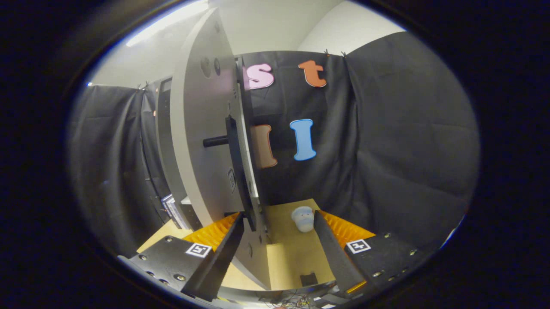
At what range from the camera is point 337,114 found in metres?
0.708

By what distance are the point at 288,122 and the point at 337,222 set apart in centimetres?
65.7

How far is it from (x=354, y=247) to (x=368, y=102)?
2.757 feet

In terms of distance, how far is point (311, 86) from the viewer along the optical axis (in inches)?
26.33

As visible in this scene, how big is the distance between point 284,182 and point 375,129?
616mm

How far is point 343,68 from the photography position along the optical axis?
0.649 m

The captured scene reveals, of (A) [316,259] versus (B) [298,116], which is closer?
(A) [316,259]

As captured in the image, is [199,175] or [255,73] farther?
[255,73]

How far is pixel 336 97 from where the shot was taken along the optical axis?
27.31 inches

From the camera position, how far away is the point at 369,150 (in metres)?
0.683

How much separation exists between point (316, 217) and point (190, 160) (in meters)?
0.143

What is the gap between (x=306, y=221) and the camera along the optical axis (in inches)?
19.58

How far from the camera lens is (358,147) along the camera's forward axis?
758mm

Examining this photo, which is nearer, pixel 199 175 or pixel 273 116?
pixel 199 175

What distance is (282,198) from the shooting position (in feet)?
2.606

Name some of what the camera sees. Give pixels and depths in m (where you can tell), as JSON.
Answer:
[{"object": "cabinet door", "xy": [202, 128]}, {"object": "dark handle", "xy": [232, 146]}, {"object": "tan desk", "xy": [288, 257], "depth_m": 0.438}]

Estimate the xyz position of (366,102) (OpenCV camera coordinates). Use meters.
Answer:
(0.503, -0.375, 0.625)

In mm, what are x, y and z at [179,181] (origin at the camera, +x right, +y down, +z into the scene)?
(-430, 108, 495)
